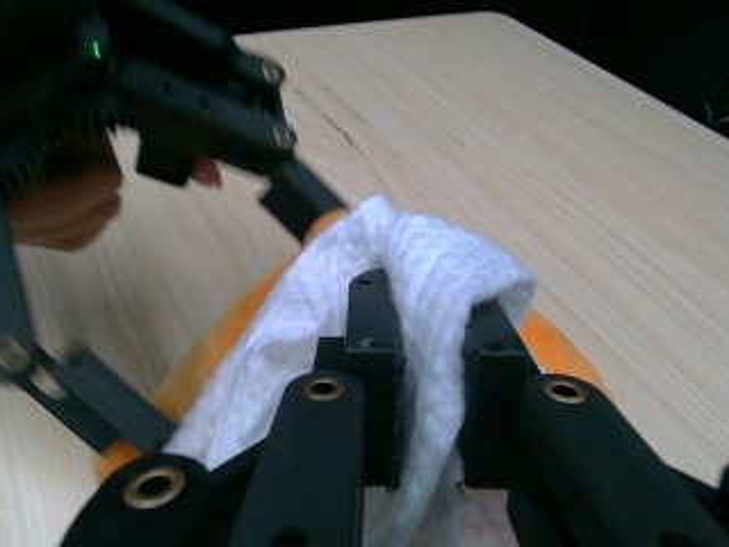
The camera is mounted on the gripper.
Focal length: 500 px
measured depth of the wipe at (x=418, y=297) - 8.7 cm
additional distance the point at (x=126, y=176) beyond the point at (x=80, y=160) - 15.1 cm
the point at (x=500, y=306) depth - 8.8 cm
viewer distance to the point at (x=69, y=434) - 19.1 cm
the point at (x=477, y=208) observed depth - 32.7 cm
